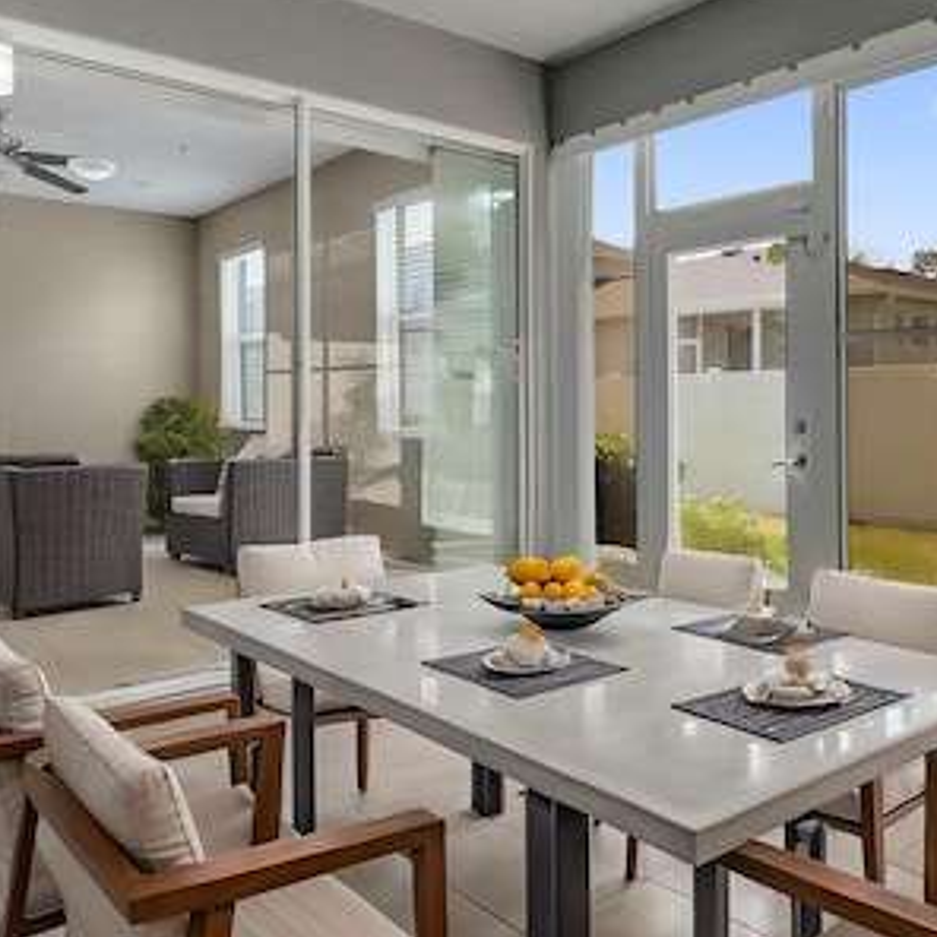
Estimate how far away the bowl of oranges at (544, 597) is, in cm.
225.8
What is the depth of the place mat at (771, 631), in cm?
217.2
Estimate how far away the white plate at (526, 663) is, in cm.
186.5
